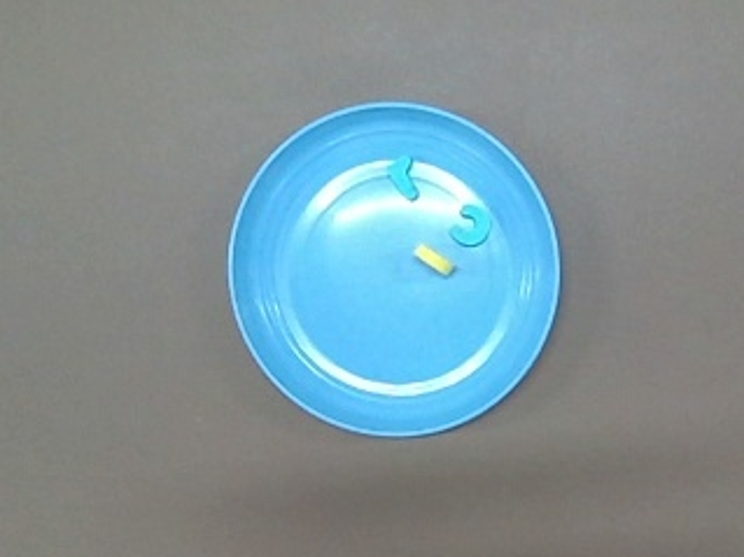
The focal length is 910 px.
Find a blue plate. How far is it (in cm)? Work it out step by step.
Pixel: (390, 252)
Opposite edges: (229, 271), (558, 271)
Span in the image = 558 - 229 = 329 px
Real span ≈ 19.7 cm
Distance = focal length * real span / span in the image = 910 * 19.7 / 329 = 54.5 cm
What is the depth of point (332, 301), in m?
0.557
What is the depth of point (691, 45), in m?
0.536
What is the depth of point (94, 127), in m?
0.547
